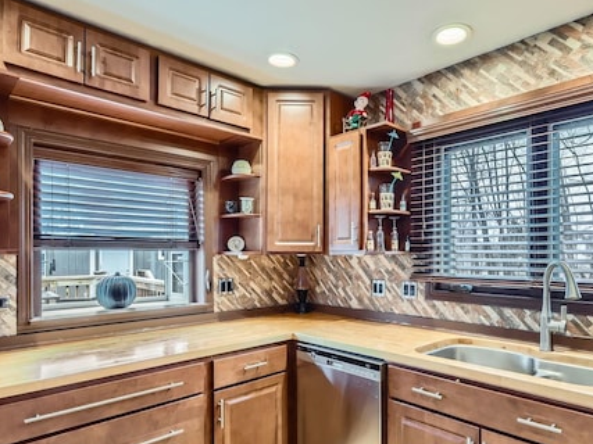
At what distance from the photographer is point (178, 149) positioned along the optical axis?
277 cm

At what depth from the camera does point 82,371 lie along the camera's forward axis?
5.58ft

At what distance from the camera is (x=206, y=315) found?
2.77m

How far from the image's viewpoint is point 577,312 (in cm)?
180

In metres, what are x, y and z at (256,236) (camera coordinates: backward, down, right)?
(-2.80, 0.10, -0.26)

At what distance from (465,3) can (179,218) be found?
2.07 meters

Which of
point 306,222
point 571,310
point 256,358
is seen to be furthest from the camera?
point 306,222

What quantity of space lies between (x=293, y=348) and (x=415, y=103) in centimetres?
171

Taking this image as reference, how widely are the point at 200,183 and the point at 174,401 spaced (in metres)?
1.46

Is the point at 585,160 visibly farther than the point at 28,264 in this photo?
No

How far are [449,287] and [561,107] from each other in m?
1.12

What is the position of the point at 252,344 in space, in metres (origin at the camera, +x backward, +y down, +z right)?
(-2.18, 0.66, -0.23)

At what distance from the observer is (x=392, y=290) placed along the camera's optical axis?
2.66 m

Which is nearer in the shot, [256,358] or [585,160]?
[585,160]

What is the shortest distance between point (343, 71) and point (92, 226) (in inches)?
68.5

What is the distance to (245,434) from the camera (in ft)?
6.97

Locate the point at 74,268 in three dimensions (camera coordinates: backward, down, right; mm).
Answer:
(-2539, 279, -1272)

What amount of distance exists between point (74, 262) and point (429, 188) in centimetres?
215

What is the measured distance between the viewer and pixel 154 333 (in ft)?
8.03

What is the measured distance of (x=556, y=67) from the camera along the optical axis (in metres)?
1.97

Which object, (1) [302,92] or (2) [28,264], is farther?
(1) [302,92]

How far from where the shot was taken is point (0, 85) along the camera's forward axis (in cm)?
207

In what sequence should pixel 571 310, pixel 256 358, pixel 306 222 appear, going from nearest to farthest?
pixel 571 310 < pixel 256 358 < pixel 306 222
